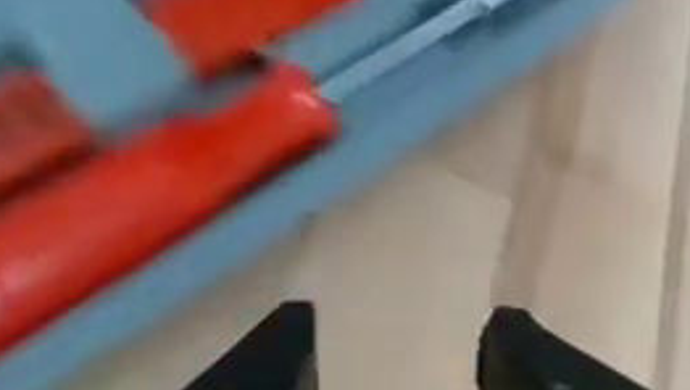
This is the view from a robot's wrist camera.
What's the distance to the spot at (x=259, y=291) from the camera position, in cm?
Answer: The camera is 17.1 centimetres from the spot at (x=259, y=291).
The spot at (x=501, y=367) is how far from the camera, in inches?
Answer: It's about 3.6 inches away.
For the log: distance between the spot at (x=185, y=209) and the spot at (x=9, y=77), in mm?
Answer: About 41 millimetres, straight-line.
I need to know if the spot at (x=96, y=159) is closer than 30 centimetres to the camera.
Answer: yes
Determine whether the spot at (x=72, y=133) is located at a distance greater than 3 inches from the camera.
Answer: yes
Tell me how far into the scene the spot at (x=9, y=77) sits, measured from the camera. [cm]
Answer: It's about 15.7 centimetres away.
